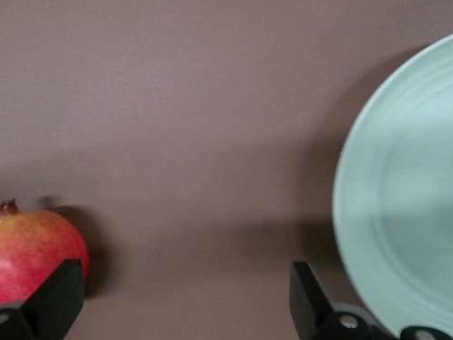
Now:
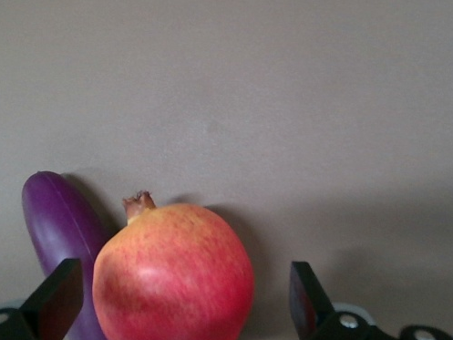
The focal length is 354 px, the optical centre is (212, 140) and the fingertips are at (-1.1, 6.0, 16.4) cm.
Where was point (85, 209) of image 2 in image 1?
out of view
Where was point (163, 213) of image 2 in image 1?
[15, 223]
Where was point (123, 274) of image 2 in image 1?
out of view
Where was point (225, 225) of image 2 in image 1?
[67, 228]
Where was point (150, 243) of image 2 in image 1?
[0, 247]
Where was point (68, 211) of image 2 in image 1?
out of view
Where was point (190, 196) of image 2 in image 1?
[52, 197]
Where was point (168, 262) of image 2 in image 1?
[10, 261]
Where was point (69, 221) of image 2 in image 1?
out of view
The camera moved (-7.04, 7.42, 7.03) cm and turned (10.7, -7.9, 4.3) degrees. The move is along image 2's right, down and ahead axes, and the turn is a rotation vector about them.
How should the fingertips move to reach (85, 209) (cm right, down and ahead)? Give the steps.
In image 1: out of view, so can't triangulate
Depth ≈ 21.1 cm
Right of the camera ≈ -7.7 cm
Down from the camera ≈ 4.2 cm
Offset = (right, down, depth) - fingertips = (-7.7, 4.2, 21.1) - (-1.1, 6.0, 16.4) = (-6.6, -1.8, 4.7) cm
Between the fingers? no
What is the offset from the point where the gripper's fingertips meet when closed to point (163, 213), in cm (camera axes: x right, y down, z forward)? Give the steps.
In image 1: (15, 223)
Lens distortion: small
Corrected for the turn = (15, 223) rotated by (-10.7, 7.9, -4.3) degrees = (73, 302)
Disparity in x = 73 - 163 = -90 px
Pixels from centre = 73 - 212 = -139 px
Depth = (focal length · move right - pixels from centre · move ahead) / disparity = (354 · (-7.04) - (-139) · 7.03) / (-90) = (-2492.16 - (-977.17)) / (-90) = -1514.99 / (-90) = 16.8 cm
Right of the camera = (x - centre x) · depth / focal length = (163 - 212) · 16.8 / 354 = -2.3 cm
Down from the camera = (y - centre y) · depth / focal length = (213 - 140) · 16.8 / 354 = 3.5 cm
Offset = (right, down, depth) - fingertips = (-2.3, 3.5, 16.8) - (-1.1, 6.0, 16.4) = (-1.2, -2.5, 0.4) cm
Between the fingers? no
